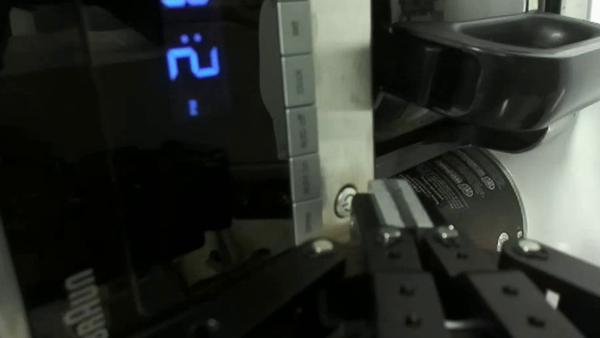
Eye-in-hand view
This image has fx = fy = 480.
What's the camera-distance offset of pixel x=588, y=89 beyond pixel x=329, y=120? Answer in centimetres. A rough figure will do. Roughly 3 cm
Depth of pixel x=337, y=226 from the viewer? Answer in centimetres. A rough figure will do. Roughly 19 cm
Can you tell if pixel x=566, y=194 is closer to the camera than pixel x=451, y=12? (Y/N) N
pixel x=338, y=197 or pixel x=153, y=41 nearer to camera Pixel x=153, y=41
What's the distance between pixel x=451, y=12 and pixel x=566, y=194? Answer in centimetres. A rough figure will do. Roughly 20 cm
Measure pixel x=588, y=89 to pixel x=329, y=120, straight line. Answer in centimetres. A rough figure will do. Roughly 12 cm
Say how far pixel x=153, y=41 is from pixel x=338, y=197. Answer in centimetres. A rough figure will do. Roughly 9 cm
